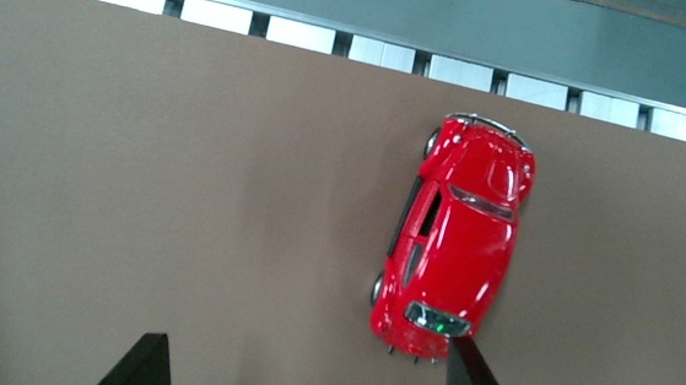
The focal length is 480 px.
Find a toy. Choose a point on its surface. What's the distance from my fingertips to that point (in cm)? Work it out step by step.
Where the fingertips would meet: pixel (312, 348), depth ≈ 16.4 cm
Toy: pixel (435, 289), depth ≈ 18.3 cm
Ahead = object depth - fingertip depth = 18.3 - 16.4 = 1.9 cm
Right of the fingertips ≈ 4.6 cm
Down from the fingertips ≈ -1.6 cm
Total distance = sqrt(ahead^2 + right^2 + down^2) = sqrt(1.9^2 + 4.6^2 + (-1.6)^2) = 5.2 cm
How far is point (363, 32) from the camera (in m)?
0.228
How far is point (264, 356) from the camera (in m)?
0.207
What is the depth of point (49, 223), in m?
0.201
